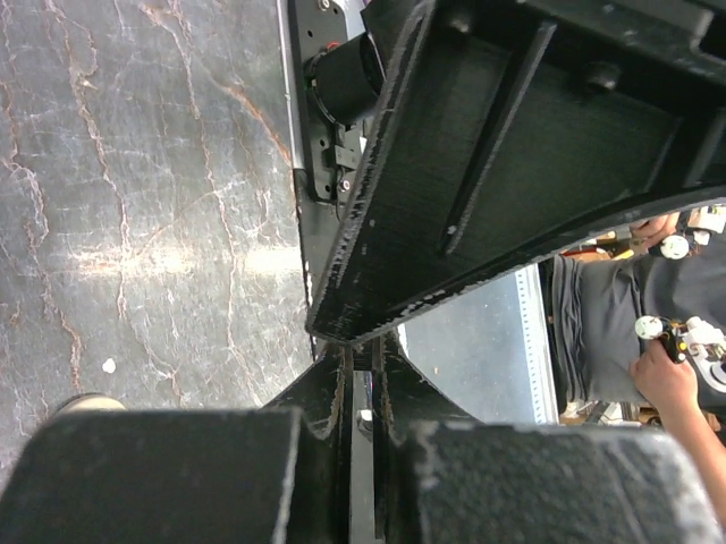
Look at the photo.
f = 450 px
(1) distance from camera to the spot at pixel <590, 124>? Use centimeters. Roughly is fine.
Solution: 9 cm
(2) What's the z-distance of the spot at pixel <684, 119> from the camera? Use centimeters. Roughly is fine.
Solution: 9 cm
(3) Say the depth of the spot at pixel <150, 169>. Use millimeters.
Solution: 269 mm
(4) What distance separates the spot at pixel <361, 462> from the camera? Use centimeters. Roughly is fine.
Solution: 10 cm
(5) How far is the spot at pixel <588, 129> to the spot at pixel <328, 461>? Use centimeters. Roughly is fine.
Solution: 8 cm
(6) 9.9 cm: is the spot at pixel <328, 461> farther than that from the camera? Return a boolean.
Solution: False
